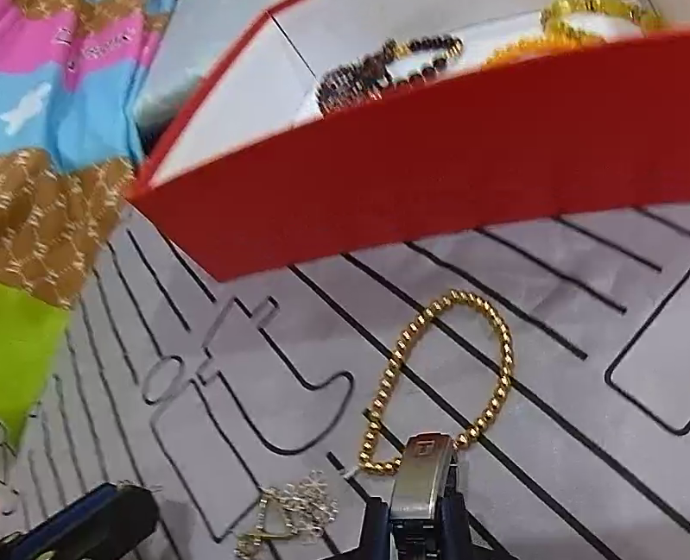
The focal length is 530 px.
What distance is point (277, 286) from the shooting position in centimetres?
23.3

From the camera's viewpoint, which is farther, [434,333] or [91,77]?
[91,77]

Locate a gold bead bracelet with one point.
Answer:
(439,389)

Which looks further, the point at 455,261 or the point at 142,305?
the point at 142,305

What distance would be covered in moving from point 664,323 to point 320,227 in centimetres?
12.9

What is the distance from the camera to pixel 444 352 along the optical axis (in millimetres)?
166

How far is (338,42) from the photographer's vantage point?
329 millimetres

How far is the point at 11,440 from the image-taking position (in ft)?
1.04

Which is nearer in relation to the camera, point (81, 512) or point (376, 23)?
point (81, 512)

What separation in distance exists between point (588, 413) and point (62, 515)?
17.0cm

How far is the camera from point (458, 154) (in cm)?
16.3

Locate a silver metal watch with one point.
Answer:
[418, 493]

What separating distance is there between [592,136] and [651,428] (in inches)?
3.36

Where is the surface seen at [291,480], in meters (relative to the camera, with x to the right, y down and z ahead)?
(-0.019, 0.066, 0.169)

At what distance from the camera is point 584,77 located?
127 mm

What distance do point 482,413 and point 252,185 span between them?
11.5cm

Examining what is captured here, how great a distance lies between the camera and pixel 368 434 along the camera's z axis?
16.0 cm

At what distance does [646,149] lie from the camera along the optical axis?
0.459ft

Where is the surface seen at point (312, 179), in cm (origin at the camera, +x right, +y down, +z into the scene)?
(-1.2, -3.6, 18.7)
